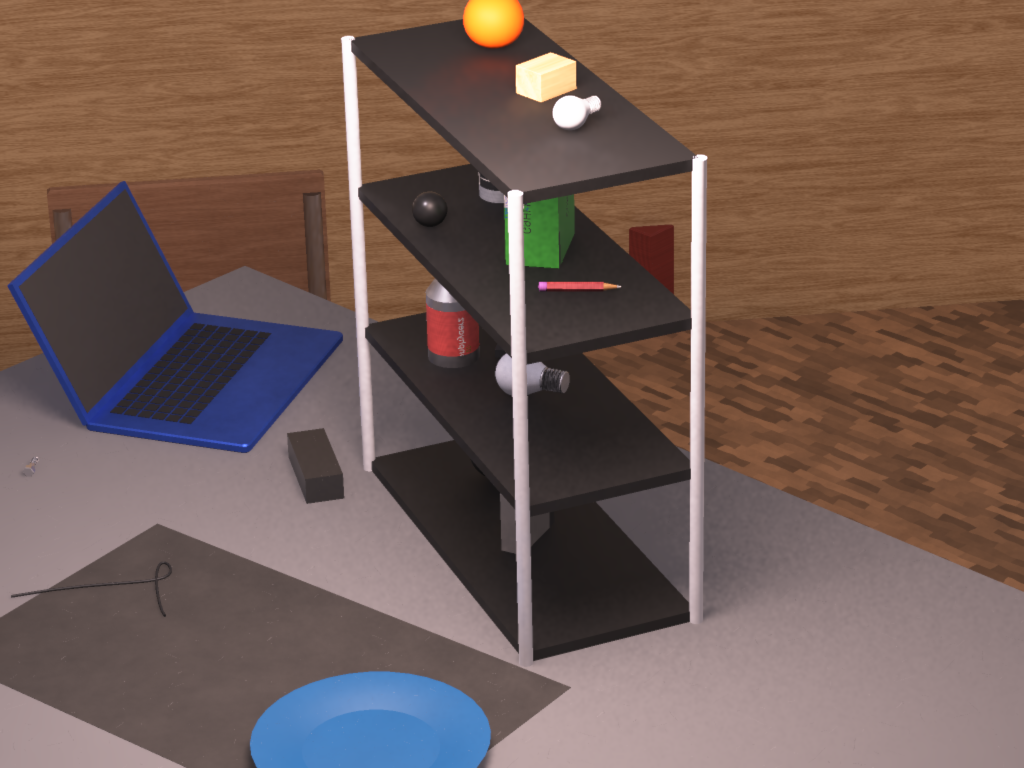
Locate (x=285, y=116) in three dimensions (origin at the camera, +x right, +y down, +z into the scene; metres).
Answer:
(-0.431, -0.509, 5.697)

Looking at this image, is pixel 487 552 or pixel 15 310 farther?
pixel 15 310

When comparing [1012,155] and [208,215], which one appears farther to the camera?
[1012,155]

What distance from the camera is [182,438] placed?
3713 mm

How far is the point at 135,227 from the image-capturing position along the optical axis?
3.956 meters

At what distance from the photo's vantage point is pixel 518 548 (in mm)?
3186

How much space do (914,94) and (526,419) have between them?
2882 millimetres

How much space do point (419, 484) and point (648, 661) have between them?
1.504 feet

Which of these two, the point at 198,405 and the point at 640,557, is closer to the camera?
the point at 640,557

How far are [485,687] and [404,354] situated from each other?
0.464 m

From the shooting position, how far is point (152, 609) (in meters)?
3.373

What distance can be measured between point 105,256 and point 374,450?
497 mm

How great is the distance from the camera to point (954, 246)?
599.0 cm

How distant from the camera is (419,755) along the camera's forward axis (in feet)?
10.168

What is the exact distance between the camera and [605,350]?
19.358 ft

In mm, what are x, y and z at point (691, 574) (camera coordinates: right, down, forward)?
(198, 210, 3296)

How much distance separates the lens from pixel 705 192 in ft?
10.119
